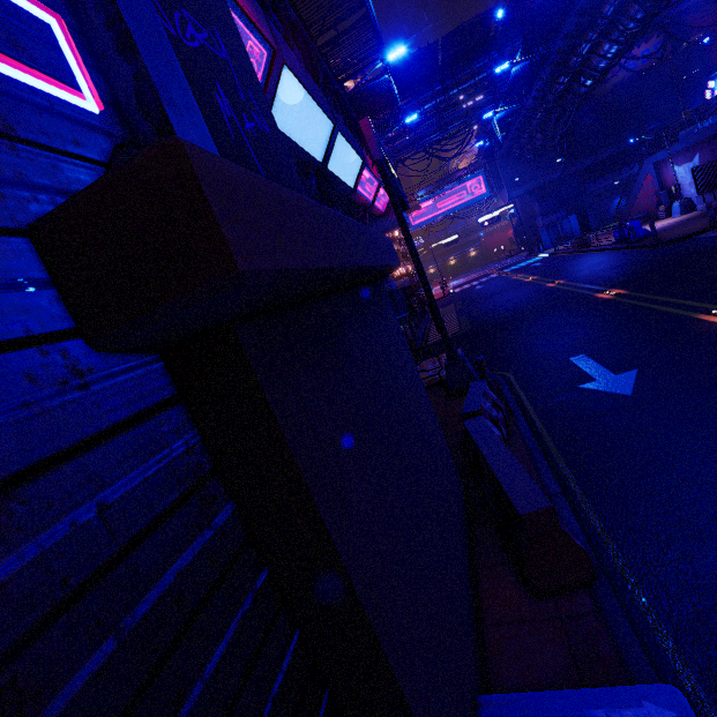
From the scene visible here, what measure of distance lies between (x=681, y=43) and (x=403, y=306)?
42763 millimetres

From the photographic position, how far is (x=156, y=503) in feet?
4.35

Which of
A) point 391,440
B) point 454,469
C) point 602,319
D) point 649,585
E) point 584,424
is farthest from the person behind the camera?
point 602,319

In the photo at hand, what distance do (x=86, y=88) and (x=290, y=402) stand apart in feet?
5.60

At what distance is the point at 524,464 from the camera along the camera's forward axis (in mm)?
5656

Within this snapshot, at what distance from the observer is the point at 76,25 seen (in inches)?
70.0

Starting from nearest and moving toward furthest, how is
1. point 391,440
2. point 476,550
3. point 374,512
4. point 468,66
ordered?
1. point 374,512
2. point 391,440
3. point 476,550
4. point 468,66

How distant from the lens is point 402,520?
258cm

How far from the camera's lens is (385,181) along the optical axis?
9.19 meters

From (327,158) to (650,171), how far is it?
1118 inches

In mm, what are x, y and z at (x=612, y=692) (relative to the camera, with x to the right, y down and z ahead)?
(1694, 2223, 2476)

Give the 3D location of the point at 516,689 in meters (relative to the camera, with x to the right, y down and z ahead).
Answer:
(1.25, 2.60, 2.92)

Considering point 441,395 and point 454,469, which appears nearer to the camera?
point 454,469

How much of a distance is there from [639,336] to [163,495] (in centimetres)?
1091

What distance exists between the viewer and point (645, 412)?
6.03m

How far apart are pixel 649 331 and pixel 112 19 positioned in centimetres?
1116

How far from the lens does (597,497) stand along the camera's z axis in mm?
4735

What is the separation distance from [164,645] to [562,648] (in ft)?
10.9

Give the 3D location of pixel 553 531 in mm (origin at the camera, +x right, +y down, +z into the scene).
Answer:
(1809, 1602, 3432)

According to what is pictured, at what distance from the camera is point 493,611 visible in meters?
3.62

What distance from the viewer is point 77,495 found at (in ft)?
3.62

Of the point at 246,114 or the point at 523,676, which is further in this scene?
the point at 246,114
